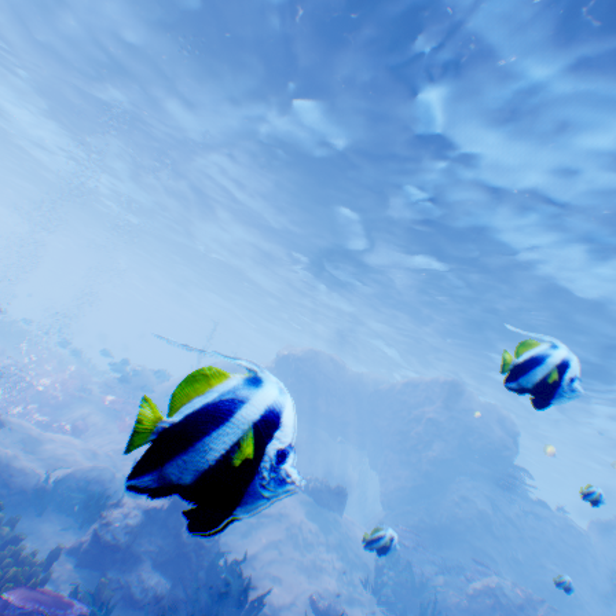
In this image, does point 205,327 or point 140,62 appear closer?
point 140,62

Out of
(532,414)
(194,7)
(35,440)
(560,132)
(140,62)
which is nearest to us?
(560,132)

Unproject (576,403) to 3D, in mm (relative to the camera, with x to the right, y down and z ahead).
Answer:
(16757, 5860, 26602)

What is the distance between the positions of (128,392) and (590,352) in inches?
887

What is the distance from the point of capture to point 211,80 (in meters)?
14.6

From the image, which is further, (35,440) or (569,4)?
(35,440)

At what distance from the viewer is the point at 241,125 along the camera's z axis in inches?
635

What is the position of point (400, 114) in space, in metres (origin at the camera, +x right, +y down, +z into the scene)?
(2.68, -5.56, 12.02)

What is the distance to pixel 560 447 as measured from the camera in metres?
38.2

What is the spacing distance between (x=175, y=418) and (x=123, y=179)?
28.9 m

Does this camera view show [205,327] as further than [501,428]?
Yes

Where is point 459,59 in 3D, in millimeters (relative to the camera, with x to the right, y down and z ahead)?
(3578, -5840, 9632)

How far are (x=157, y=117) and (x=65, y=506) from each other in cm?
1448

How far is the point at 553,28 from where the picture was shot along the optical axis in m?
8.06

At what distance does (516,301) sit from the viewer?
18647mm

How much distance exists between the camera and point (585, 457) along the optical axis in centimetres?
3745

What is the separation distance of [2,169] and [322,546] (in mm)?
39018

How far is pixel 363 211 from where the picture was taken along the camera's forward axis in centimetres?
1763

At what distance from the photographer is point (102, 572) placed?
30.1 feet

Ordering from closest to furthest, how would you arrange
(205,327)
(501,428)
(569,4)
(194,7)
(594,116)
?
(569,4)
(594,116)
(194,7)
(501,428)
(205,327)

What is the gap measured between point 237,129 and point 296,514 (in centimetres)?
1385

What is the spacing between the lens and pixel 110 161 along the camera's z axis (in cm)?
2512

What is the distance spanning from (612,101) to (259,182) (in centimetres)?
1384
